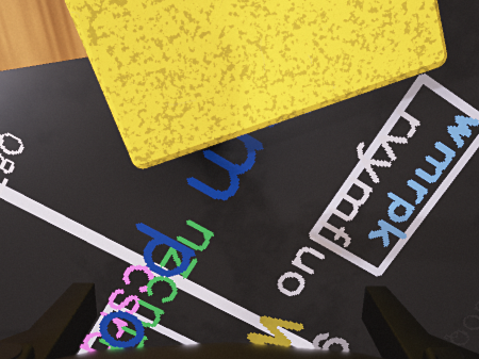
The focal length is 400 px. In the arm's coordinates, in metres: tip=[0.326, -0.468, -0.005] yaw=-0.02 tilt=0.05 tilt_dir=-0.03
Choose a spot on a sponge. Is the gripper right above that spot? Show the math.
Sponge: at (245, 19)
Spot straight below the gripper: (222, 205)
Gap right in the picture: about 0.005 m
Gap up in the picture: about 0.071 m
Picture right, in the arm's axes = (cos(yaw), sin(yaw)) = (cos(-0.02), sin(-0.02)) = (1.000, -0.020)
Picture up, in the arm's axes = (-sin(yaw), cos(yaw)) = (0.020, 1.000)
Move = gap right * picture right + gap up * picture up = 0.005 * (1.000, -0.020) + 0.071 * (0.020, 1.000) = (0.006, 0.071) m
Goal = tip + move = (0.326, -0.468) + (0.006, 0.071) = (0.332, -0.397) m
Distance to move = sqrt(0.006^2 + 0.071^2) = 0.071 m
Lined up (within 0.02 m)? 0.071 >= 0.02, so no
